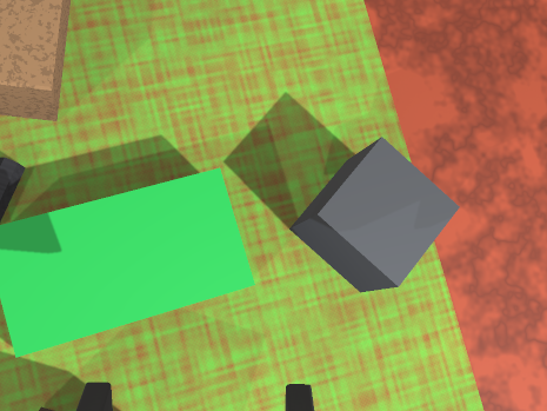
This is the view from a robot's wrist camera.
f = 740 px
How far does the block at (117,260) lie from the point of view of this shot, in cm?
22.0 cm
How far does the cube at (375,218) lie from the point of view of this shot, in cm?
23.1 cm
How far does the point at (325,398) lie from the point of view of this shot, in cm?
25.2 cm
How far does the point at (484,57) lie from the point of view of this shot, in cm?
28.9 cm
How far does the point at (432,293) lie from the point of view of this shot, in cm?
26.7 cm
